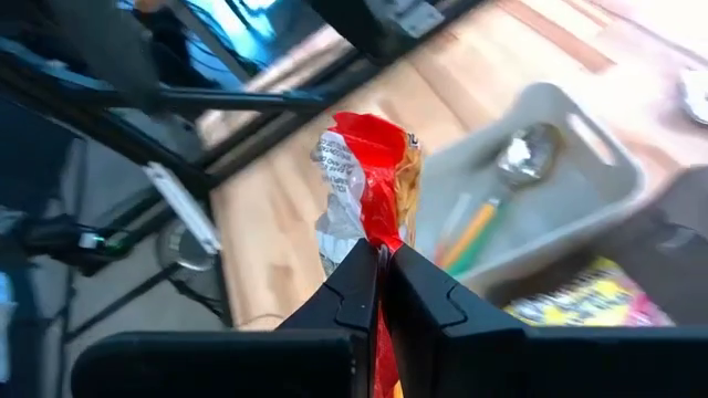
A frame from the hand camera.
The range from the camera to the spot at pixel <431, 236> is 387 mm.
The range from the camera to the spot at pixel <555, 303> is 257 mm.
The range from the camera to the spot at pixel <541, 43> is 439 mm.
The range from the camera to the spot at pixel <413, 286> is 74 mm.
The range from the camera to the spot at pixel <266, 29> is 2144 mm.
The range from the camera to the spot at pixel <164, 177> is 511 mm.
